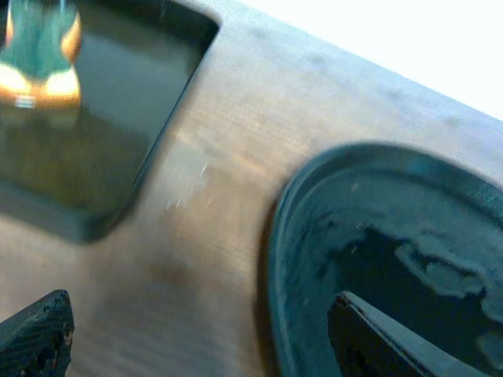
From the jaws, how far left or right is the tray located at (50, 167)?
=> 9.4cm to the left
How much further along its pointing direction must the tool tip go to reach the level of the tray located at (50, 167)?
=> 12.6cm
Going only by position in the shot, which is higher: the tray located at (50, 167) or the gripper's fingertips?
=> the tray located at (50, 167)
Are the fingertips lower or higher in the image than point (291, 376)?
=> higher
